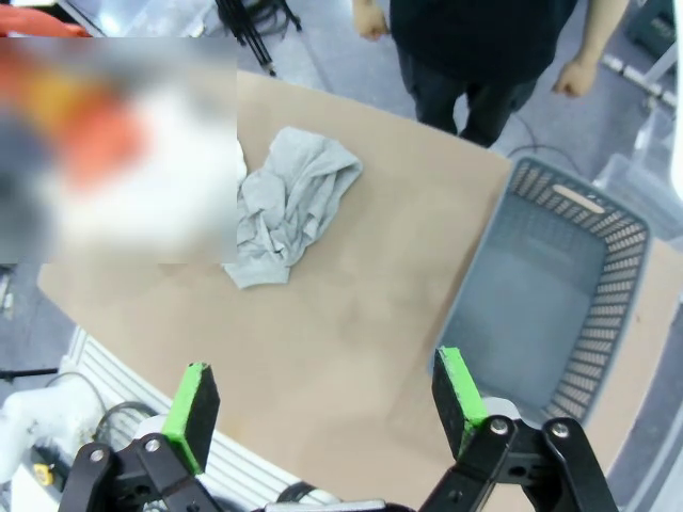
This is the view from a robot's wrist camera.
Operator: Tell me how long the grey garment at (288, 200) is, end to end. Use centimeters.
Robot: 26.5cm.
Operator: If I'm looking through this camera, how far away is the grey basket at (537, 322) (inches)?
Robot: 20.6in.
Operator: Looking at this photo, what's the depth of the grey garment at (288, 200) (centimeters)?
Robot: 55.8cm.
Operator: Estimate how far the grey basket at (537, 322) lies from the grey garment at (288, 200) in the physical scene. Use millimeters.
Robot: 410mm.
